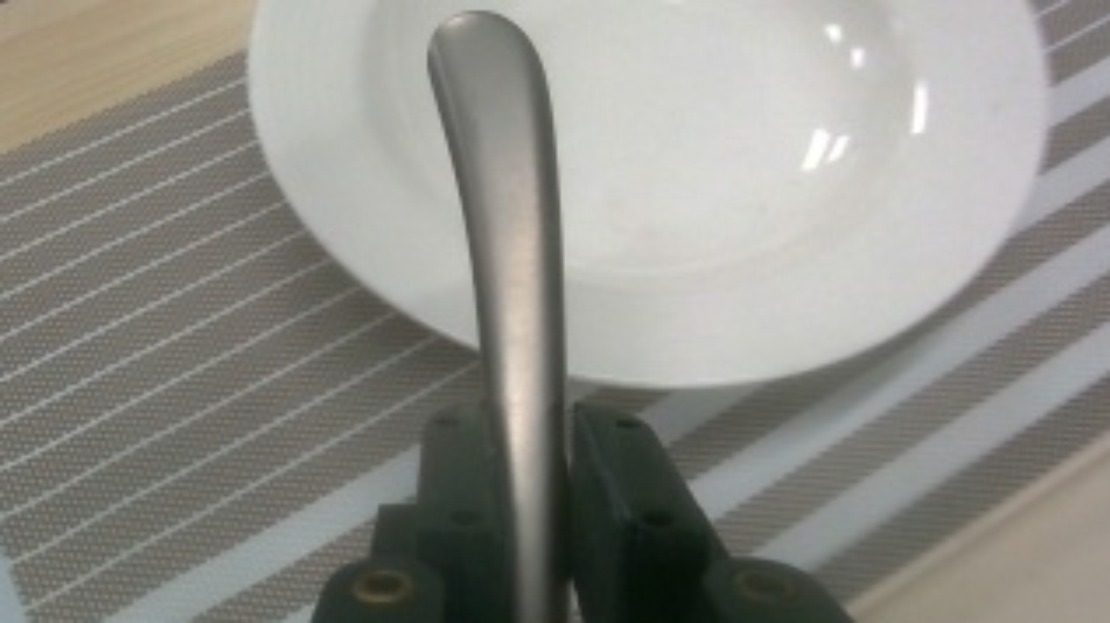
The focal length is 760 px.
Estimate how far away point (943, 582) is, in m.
0.180
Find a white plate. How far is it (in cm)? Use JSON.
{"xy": [800, 134], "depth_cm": 22.1}
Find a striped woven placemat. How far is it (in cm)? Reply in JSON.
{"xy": [194, 393], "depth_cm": 20.5}
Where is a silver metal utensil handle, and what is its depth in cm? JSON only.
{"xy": [481, 57], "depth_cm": 10.7}
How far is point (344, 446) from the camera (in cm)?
19.8
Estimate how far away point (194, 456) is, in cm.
19.8
